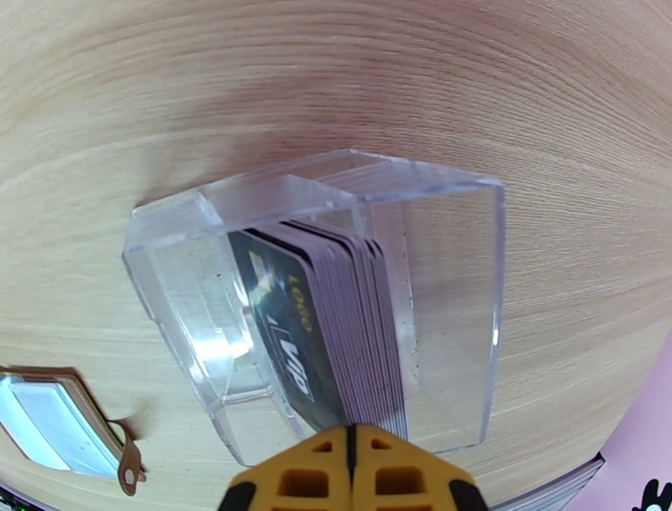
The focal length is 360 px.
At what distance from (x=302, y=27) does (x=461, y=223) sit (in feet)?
0.33

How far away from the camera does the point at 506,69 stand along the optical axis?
121 millimetres

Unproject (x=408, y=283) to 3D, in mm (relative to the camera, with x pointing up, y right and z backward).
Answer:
(-8, 26, -151)

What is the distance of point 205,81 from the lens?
0.11m

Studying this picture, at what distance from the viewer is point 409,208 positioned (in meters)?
0.14

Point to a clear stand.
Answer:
[454, 278]

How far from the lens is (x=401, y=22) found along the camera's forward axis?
0.11 m

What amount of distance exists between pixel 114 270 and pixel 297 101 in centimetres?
10.4

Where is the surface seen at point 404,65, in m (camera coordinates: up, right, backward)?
(0.074, 0.022, -0.116)

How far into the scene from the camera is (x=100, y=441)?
159 mm

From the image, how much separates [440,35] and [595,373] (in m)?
0.28

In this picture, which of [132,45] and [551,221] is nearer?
[132,45]

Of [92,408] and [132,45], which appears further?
[92,408]

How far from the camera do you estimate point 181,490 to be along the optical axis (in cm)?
20.2

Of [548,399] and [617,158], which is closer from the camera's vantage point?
[617,158]

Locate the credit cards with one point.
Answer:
[336, 320]

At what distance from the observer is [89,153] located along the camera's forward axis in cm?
10.6

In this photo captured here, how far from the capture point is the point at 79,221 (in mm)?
116

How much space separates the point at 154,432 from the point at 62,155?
16.3 centimetres
